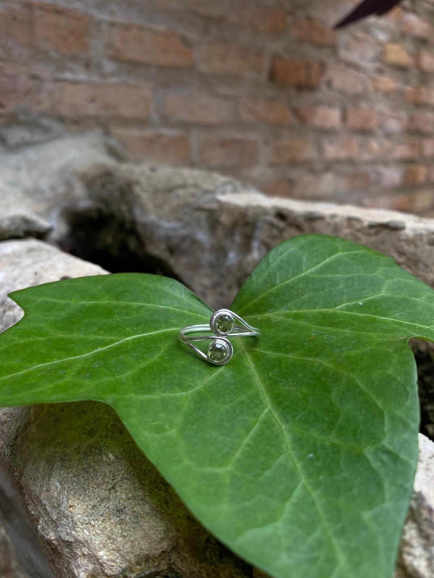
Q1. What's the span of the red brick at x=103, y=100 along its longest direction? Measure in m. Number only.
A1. 0.21

